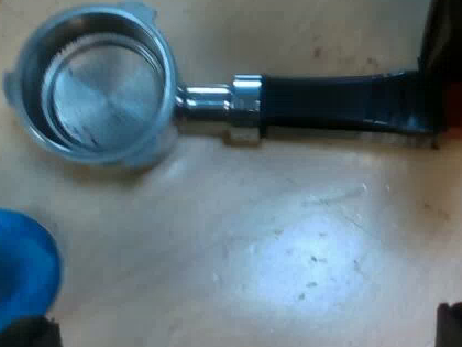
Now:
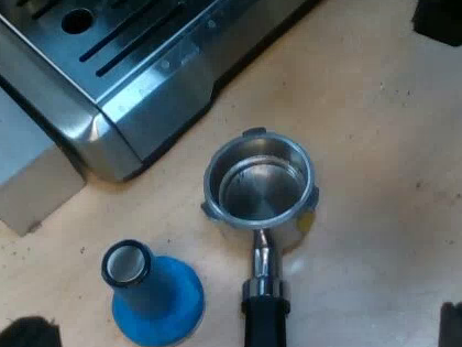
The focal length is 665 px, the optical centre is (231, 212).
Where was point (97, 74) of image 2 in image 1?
out of view
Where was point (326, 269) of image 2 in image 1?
[215, 185]
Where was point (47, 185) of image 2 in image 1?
out of view
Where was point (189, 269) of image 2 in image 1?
[30, 221]
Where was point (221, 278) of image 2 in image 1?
[79, 220]
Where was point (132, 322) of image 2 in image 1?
out of view
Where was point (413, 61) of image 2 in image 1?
out of view
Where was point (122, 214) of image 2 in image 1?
out of view
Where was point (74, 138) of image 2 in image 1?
out of view
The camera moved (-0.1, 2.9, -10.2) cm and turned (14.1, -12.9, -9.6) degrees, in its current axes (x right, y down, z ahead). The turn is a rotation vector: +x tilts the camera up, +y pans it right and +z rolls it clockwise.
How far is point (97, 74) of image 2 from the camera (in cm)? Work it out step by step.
In image 1: out of view, so can't triangulate
Depth ≈ 37.6 cm
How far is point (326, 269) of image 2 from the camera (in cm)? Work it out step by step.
In image 1: (215, 185)
Lens distortion: small
With the camera's turn undone = (215, 185) rotated by (-14.1, 12.9, 9.6) degrees = (359, 362)
Disparity in y = 362 − 269 = 93 px
Pixels from centre = 362 − 212 = 150 px
Depth = (focal length × move down − pixels from centre × move ahead) / disparity = (665 × 2.9 − 150 × (-10.2)) / 93 = (1928.5 − (-1530)) / 93 = 3458.5 / 93 = 37.2 cm
